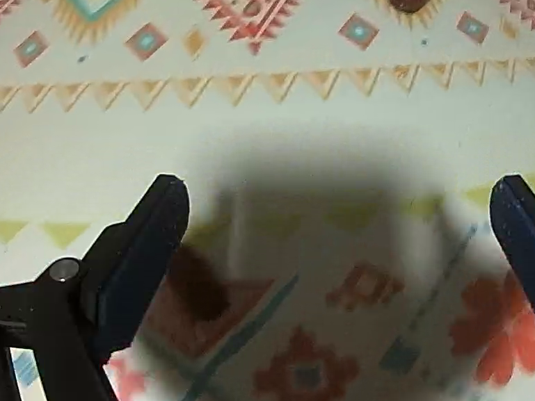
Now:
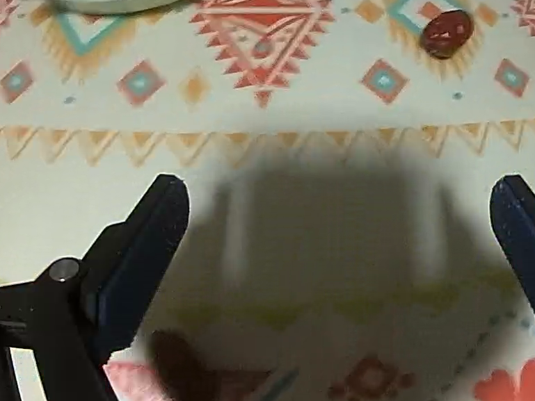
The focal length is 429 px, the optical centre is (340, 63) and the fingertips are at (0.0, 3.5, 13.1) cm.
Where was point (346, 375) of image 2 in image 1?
[341, 282]
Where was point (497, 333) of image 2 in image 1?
[478, 242]
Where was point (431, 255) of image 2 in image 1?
[410, 176]
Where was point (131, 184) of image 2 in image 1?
[141, 126]
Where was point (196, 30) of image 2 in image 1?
out of view
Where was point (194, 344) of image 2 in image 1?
[201, 256]
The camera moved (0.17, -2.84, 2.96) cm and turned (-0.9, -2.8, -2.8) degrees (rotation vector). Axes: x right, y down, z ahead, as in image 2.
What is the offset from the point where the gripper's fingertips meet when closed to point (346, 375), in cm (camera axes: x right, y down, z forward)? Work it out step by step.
Same point in image 1: (341, 282)
Lens distortion: too large to triangulate
Estimated depth ≈ 12.3 cm
Right of the camera ≈ 0.2 cm
Down from the camera ≈ 11.1 cm
Offset = (right, down, depth) - fingertips = (0.2, 11.1, 12.3) - (0.0, 3.5, 13.1) = (0.2, 7.6, -0.8) cm
Between the fingers? no
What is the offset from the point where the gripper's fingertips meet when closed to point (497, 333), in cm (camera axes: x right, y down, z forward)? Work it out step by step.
Same point in image 1: (478, 242)
Lens distortion: too large to triangulate
Estimated depth ≈ 13.6 cm
Right of the camera ≈ 6.2 cm
Down from the camera ≈ 10.7 cm
Offset = (right, down, depth) - fingertips = (6.2, 10.7, 13.6) - (0.0, 3.5, 13.1) = (6.2, 7.2, 0.5) cm
Between the fingers? no
